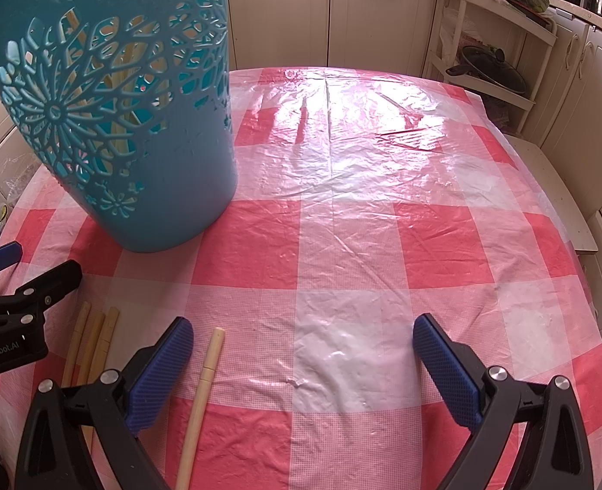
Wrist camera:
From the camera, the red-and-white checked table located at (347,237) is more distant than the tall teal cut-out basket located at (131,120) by 7 centimetres.
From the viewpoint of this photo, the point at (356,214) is 15 centimetres away.
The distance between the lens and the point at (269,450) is 8 centimetres.
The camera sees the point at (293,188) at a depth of 16 centimetres.
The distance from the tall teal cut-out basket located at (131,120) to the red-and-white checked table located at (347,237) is 12 centimetres.
